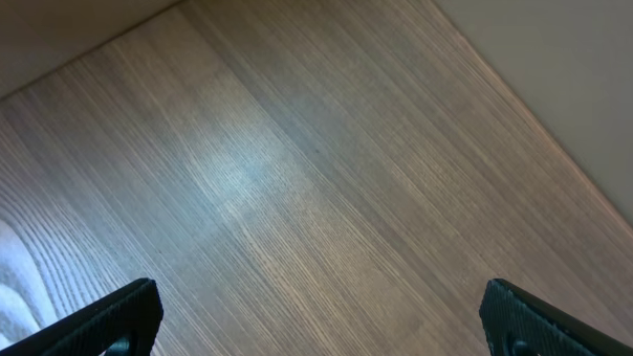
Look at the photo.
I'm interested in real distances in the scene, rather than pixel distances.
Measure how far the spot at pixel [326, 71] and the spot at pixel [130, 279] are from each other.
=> My estimate is 0.317 meters.
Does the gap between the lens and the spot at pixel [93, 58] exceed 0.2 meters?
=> Yes.
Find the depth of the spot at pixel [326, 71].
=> Close to 0.420 meters.
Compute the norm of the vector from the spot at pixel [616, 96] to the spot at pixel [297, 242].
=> Just about 0.364 meters.
